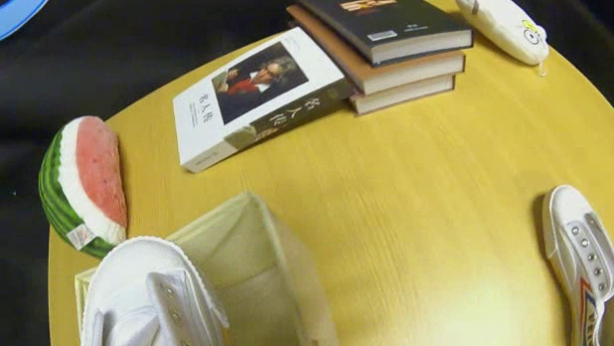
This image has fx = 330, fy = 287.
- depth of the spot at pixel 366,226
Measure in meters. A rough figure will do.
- 0.38 m
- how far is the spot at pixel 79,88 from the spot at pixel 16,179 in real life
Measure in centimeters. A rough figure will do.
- 34 cm
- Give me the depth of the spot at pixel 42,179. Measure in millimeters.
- 393 mm
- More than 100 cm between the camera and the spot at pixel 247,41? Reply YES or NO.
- NO
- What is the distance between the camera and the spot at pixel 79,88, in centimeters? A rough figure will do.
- 59 cm
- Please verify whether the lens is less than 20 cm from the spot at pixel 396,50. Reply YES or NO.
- NO
